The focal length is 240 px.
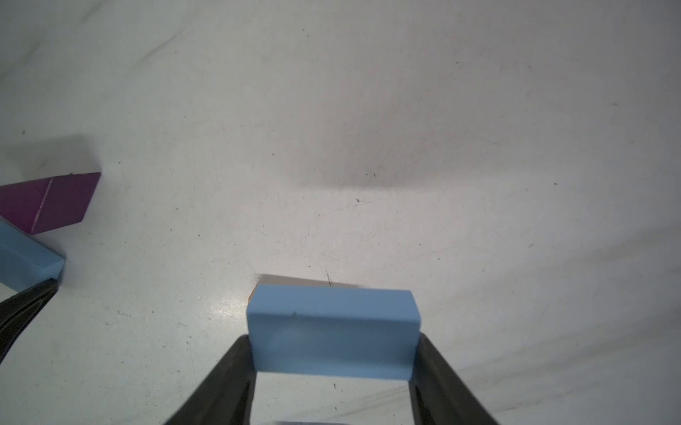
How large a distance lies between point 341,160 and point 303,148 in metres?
0.025

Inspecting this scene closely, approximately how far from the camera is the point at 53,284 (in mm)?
171

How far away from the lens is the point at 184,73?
0.144 meters

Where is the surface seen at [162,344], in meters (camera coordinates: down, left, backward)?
(0.097, 0.135, -0.187)

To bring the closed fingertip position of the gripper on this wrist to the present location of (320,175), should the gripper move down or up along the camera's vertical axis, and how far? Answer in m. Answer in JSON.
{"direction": "up", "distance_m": 0.073}

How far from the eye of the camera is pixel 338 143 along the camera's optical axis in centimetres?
15.0

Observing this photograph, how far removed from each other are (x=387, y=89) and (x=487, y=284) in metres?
0.141

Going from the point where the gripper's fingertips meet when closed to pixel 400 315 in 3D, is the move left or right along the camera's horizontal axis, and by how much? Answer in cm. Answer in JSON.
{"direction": "right", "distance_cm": 2.3}

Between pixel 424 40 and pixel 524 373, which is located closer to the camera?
pixel 424 40

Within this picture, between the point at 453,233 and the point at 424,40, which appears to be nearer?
the point at 424,40

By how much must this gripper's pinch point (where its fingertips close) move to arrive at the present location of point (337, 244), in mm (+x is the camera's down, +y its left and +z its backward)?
(-30, -2, -69)

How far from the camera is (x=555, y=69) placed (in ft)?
0.450

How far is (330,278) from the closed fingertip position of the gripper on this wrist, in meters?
0.075

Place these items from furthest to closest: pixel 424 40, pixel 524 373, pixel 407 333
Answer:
1. pixel 524 373
2. pixel 424 40
3. pixel 407 333

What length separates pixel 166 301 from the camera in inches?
7.01

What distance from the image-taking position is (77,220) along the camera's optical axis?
16.1 cm

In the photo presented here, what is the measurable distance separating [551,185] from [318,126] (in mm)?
152

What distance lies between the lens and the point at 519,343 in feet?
0.581

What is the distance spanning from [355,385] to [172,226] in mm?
177

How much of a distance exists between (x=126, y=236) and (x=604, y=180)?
0.318 meters

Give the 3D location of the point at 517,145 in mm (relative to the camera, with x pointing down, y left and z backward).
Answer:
(-39, -114, -147)

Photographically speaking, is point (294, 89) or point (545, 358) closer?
point (294, 89)

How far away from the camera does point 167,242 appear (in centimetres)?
16.6

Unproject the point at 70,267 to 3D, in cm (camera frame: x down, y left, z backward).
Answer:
(3.8, 19.3, -17.4)

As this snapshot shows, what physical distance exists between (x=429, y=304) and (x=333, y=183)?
0.350 ft

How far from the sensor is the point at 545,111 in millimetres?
142

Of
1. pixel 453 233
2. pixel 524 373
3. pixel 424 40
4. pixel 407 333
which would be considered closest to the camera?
pixel 407 333
